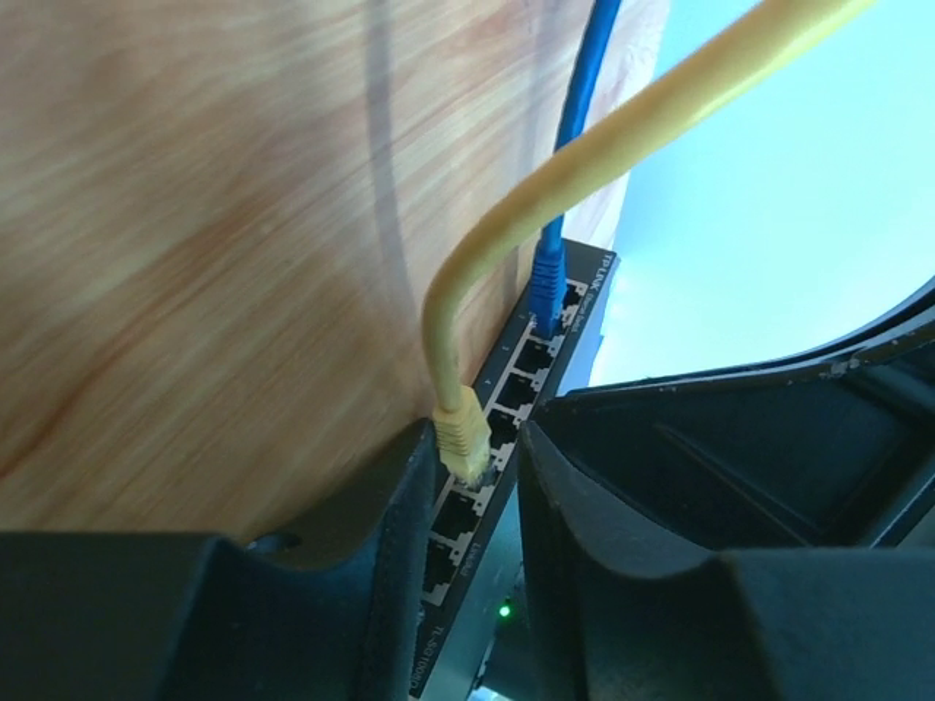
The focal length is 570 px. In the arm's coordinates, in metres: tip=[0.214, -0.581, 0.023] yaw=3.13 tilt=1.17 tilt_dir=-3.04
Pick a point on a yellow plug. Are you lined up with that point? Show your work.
Yellow plug: pixel (462, 430)
Where the gripper would land if lowered straight down: (472, 433)
Error right in the picture ≈ -0.008 m
Error up in the picture ≈ 0.011 m
Picture right, in the arm's axes = (cos(yaw), sin(yaw)) = (cos(3.13), sin(3.13)) = (-1.000, 0.012)
Picture up, in the arm's axes = (-sin(yaw), cos(yaw)) = (-0.012, -1.000)
Move = error right × picture right + error up × picture up = -0.008 × (-1.000, 0.012) + 0.011 × (-0.012, -1.000) = (0.008, -0.011) m
Goal = tip + move = (0.214, -0.581) + (0.008, -0.011) = (0.222, -0.592) m
Length of the move = √(0.008² + (-0.011)²) = 0.014 m
Lined up (within 0.02 m)? 0.014 < 0.02, so yes
